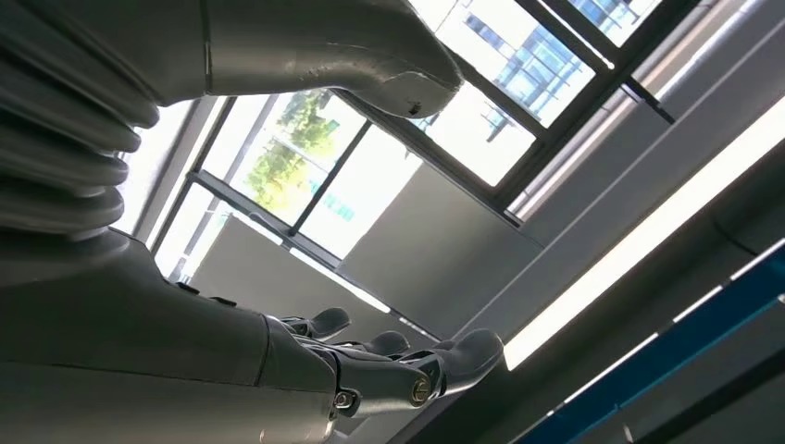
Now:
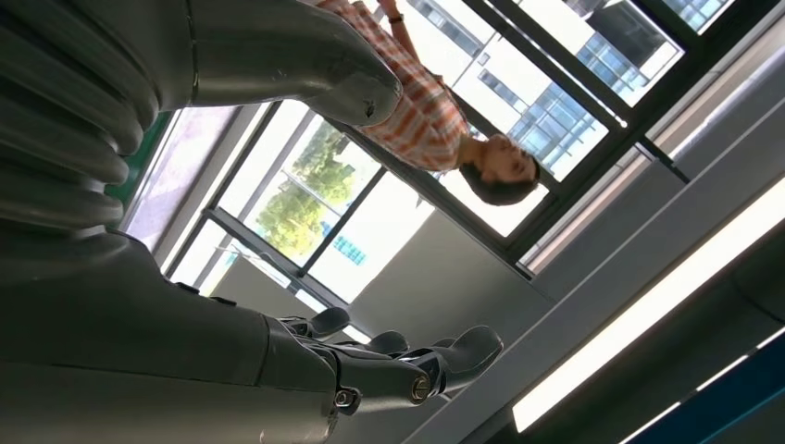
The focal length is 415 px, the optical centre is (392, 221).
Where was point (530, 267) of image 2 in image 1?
[519, 215]
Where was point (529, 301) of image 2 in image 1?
[518, 247]
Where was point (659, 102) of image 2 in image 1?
[647, 40]
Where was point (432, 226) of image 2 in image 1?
[420, 179]
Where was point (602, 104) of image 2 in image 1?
[588, 46]
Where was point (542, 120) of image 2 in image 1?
[529, 64]
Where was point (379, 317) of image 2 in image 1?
[371, 272]
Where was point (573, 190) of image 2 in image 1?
[560, 135]
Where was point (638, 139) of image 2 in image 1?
[624, 80]
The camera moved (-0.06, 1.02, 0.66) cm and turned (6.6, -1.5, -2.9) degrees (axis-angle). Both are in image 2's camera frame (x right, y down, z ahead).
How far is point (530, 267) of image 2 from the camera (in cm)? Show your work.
In image 1: (519, 215)
Lens distortion: small
Corrected for the turn = (519, 215) rotated by (-6.6, 1.5, 2.9) degrees = (531, 270)
Disparity in y = 270 - 267 = 3 px, too small to triangulate
Estimated depth: about 243.5 cm
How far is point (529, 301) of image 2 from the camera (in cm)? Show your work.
In image 1: (518, 247)
Lens distortion: small
Corrected for the turn = (518, 247) rotated by (-6.6, 1.5, 2.9) degrees = (529, 303)
Disparity in y = 303 - 301 = 2 px, too small to triangulate
Estimated depth: about 243.6 cm
